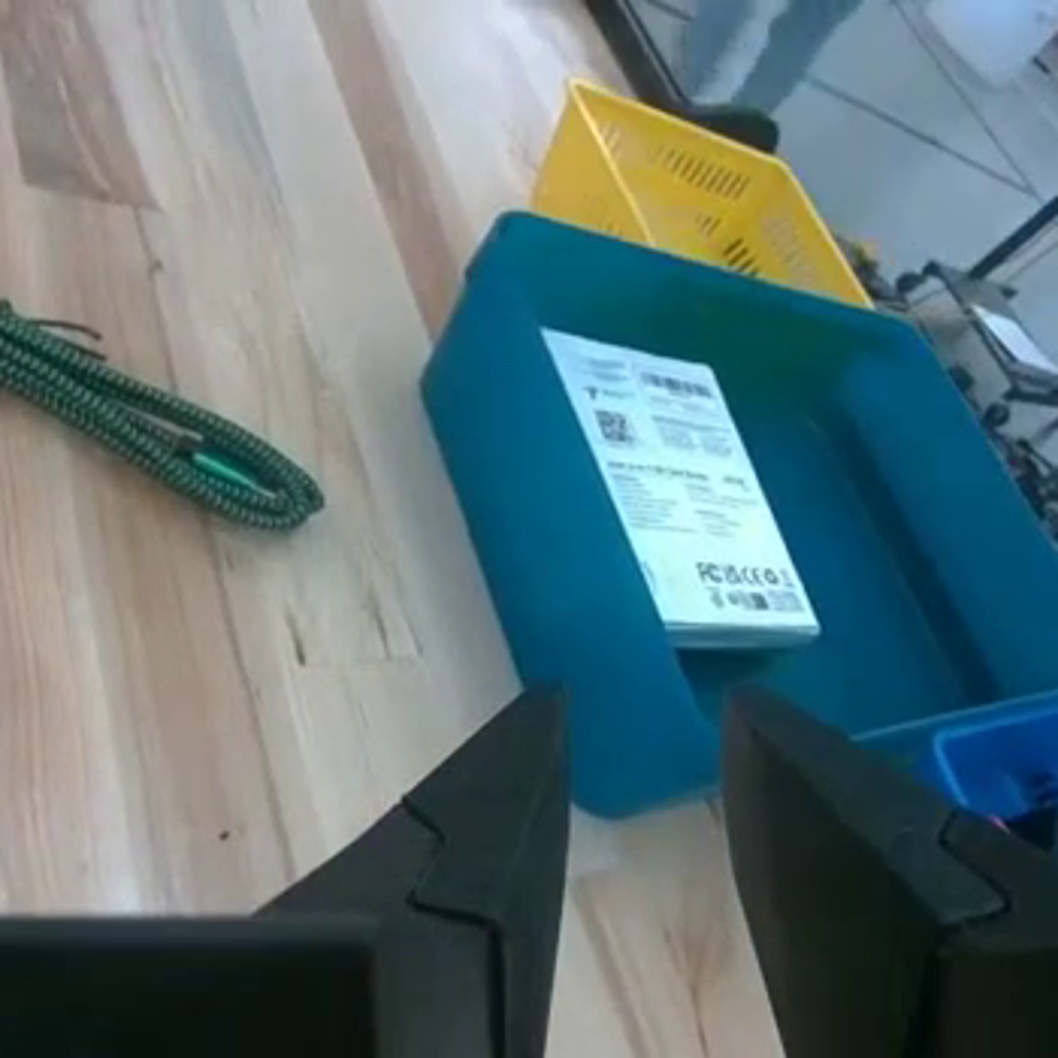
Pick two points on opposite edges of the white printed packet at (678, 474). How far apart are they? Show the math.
True size ~ 11.8 cm
Opposite edges: (625, 349), (751, 648)
Size in pixels = sqrt((751 - 625)**2 + (648 - 349)**2) = 324 px
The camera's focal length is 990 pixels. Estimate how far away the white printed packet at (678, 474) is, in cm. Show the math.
Depth = focal length * true size / size in pixels = 990 * 11.8 / 324 = 36.1 cm
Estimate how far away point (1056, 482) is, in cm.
290.3
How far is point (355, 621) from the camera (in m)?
0.28
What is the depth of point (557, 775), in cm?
8.3
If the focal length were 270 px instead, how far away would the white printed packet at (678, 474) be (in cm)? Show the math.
Depth = focal length * true size / size in pixels = 270 * 11.8 / 324 = 9.8 cm
